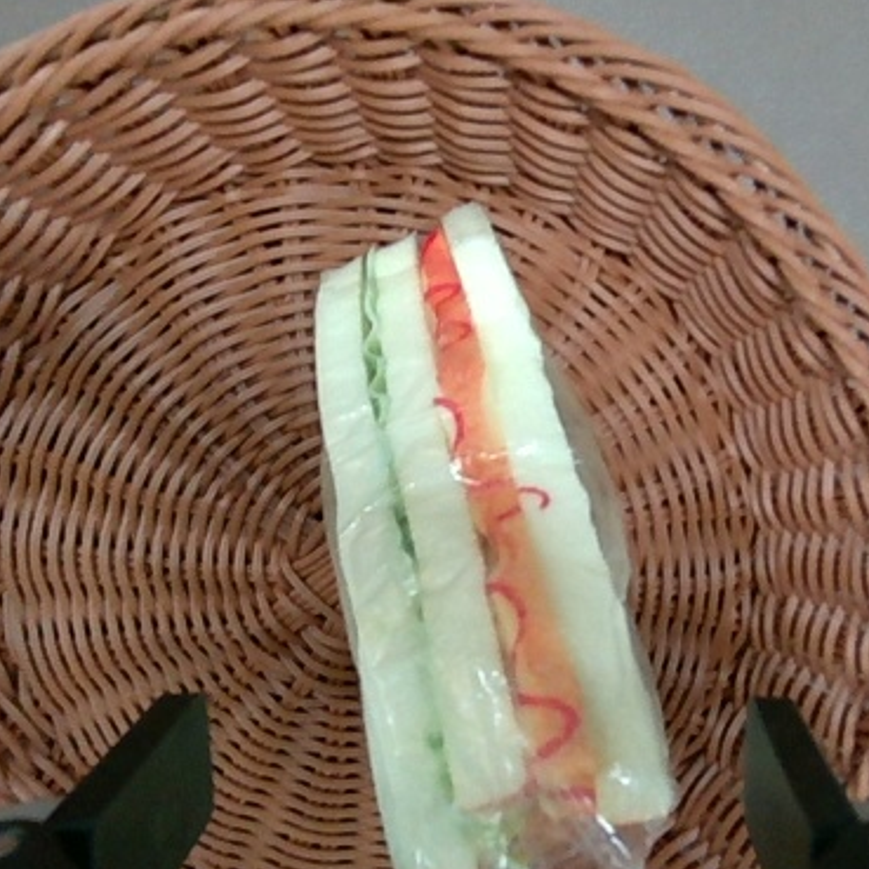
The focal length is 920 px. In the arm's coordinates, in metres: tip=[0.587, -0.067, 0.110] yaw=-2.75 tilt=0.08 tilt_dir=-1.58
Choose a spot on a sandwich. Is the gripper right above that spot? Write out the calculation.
Sandwich: pixel (476, 526)
Where the gripper would land: (485, 712)
Offset right in the image ≈ -0.002 m
Offset up in the image ≈ 0.031 m
Image right, in the arm's axes = (cos(yaw), sin(yaw)) = (cos(-2.75), sin(-2.75)) = (-0.924, -0.382)
Image up, in the arm's axes = (-sin(yaw), cos(yaw)) = (0.382, -0.924)
Move = offset right × image right + offset up × image up = -0.002 × (-0.924, -0.382) + 0.031 × (0.382, -0.924) = (0.014, -0.028) m
New position = tip + move = (0.587, -0.067) + (0.014, -0.028) = (0.601, -0.095) m
Distance to move = √(0.014² + (-0.028)²) = 0.031 m
Lined up (within 0.02 m)? 0.031 ≥ 0.02, so no
